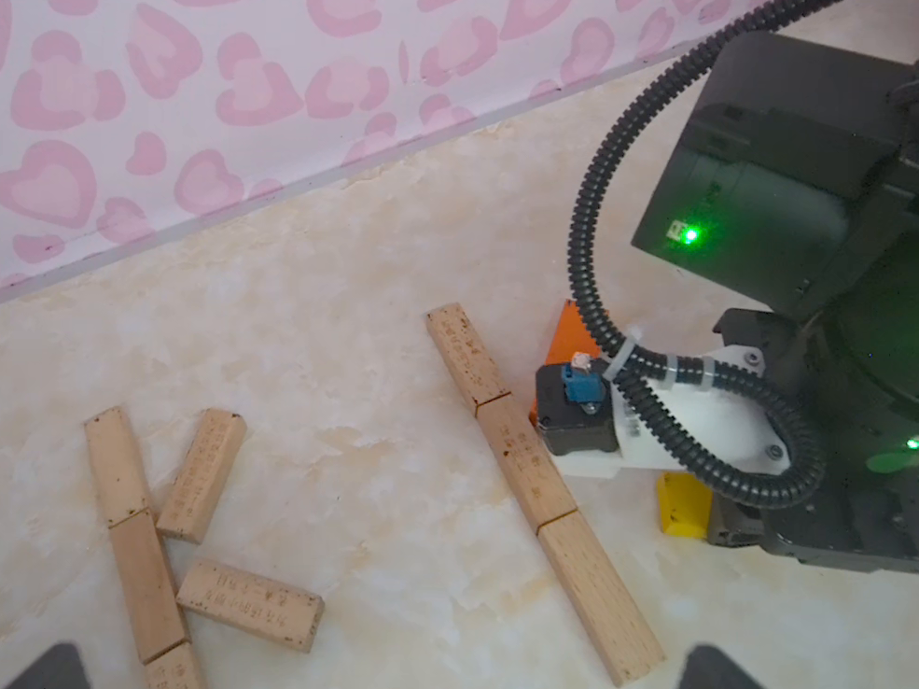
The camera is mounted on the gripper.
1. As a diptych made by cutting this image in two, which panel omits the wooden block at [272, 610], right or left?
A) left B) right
B
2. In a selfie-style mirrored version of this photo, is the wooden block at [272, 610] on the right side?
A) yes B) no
A
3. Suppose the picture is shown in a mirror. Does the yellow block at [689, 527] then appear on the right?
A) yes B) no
B
